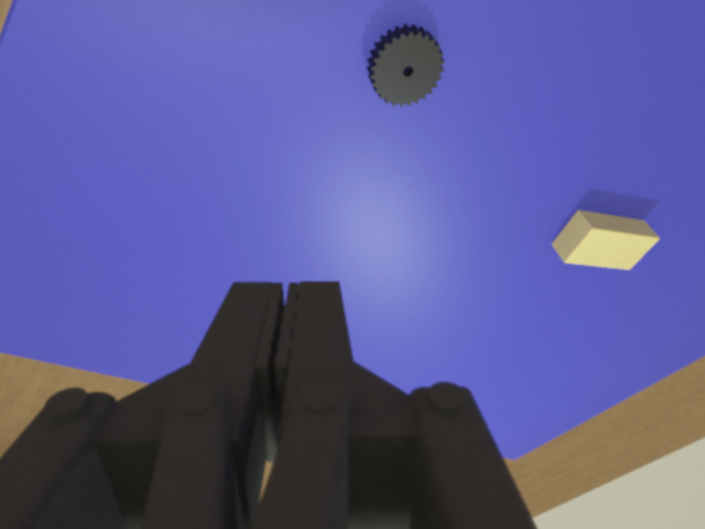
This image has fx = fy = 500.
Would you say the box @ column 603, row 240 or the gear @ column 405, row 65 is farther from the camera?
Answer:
the box
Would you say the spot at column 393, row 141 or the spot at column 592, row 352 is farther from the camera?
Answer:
the spot at column 592, row 352
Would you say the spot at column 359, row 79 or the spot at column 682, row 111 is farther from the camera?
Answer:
the spot at column 682, row 111
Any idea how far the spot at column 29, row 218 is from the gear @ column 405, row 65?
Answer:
0.267 metres
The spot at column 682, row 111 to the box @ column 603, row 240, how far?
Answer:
0.115 metres
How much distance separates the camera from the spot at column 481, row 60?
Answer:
0.323 metres
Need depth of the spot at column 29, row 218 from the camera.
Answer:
0.338 metres
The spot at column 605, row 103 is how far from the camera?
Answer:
0.366 metres
